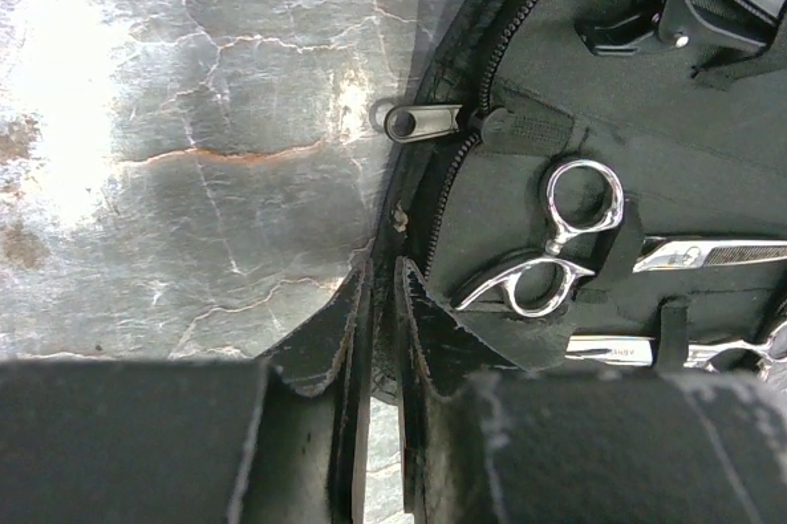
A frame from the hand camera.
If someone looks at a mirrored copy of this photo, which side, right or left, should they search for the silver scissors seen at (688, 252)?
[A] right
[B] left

[B] left

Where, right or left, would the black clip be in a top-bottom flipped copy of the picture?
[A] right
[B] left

[A] right

